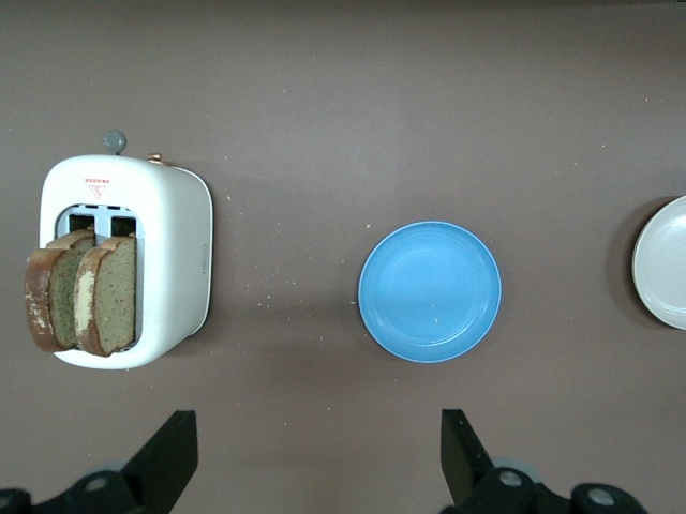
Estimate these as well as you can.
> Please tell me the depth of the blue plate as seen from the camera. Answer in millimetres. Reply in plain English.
Looking through the camera, the blue plate is about 588 mm away.
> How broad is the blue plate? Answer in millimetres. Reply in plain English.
Measured across, the blue plate comes to 198 mm.
